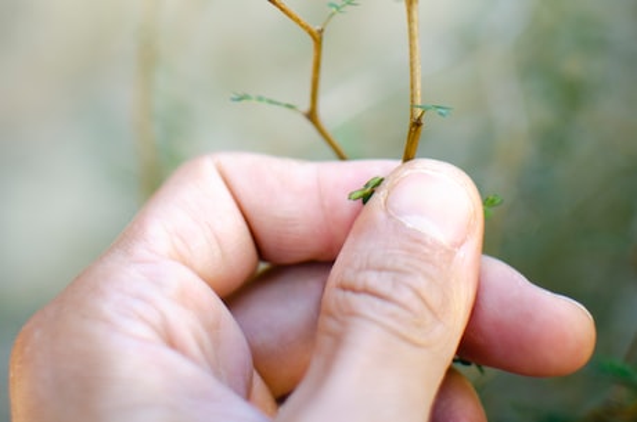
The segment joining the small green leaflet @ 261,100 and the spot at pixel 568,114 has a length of 0.12 m.
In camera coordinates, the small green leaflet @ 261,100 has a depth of 0.21 m.
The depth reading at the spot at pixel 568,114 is 0.30 m.
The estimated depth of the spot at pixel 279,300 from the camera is 0.24 m.
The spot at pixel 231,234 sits 0.23 m from the camera.
